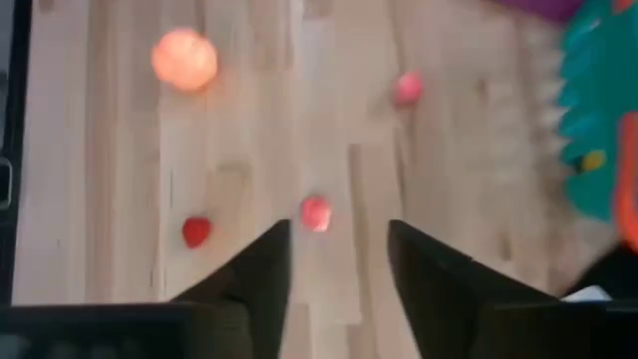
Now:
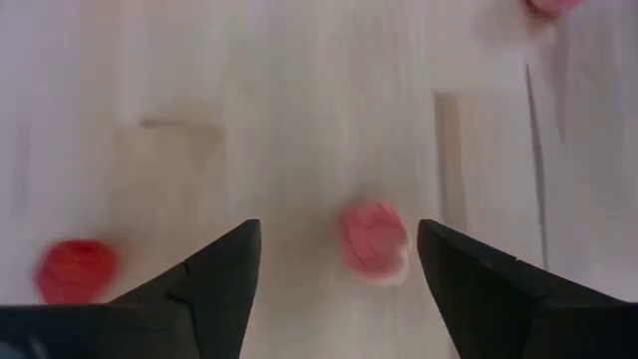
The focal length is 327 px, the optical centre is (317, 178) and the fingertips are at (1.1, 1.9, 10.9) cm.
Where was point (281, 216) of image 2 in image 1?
[279, 205]
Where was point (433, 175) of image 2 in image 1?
[347, 182]
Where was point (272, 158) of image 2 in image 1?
[274, 179]
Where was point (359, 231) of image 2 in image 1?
[307, 208]
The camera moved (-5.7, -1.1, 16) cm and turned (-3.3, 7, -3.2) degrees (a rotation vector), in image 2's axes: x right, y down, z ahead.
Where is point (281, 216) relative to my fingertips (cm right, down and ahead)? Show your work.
Match in image 1: (279, 205)
Lens distortion: small
Corrected for the turn = (279, 205) rotated by (3.3, -7, 3.2) degrees = (237, 183)
Parallax in x = 237 - 281 = -44 px
Pixels from centre = 237 - 317 = -80 px
Depth = (focal length * move right - pixels from centre * move ahead) / parallax = (327 * (-5.7) - (-80) * 16) / (-44) = (-1863.9 - (-1280)) / (-44) = -583.9 / (-44) = 13.3 cm
Right of the camera = (x - centre x) * depth / focal length = (281 - 317) * 13.3 / 327 = -1.5 cm
Down from the camera = (y - centre y) * depth / focal length = (216 - 178) * 13.3 / 327 = 1.5 cm
Offset = (right, down, depth) - fingertips = (-1.5, 1.5, 13.3) - (1.1, 1.9, 10.9) = (-2.6, -0.4, 2.4) cm
Would closing now pinch that exact spot? no
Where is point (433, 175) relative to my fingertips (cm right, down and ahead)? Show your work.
Match in image 1: (347, 182)
Lens distortion: small
Corrected for the turn = (347, 182) rotated by (3.3, -7, 3.2) degrees = (307, 164)
Parallax in x = 307 - 433 = -126 px
Pixels from centre = 307 - 317 = -10 px
Depth = (focal length * move right - pixels from centre * move ahead) / parallax = (327 * (-5.7) - (-10) * 16) / (-126) = (-1863.9 - (-160)) / (-126) = -1703.9 / (-126) = 13.5 cm
Right of the camera = (x - centre x) * depth / focal length = (433 - 317) * 13.5 / 327 = 4.8 cm
Down from the camera = (y - centre y) * depth / focal length = (175 - 178) * 13.5 / 327 = -0.1 cm
Offset = (right, down, depth) - fingertips = (4.8, -0.1, 13.5) - (1.1, 1.9, 10.9) = (3.7, -2.0, 2.6) cm
Would closing now pinch that exact spot? no
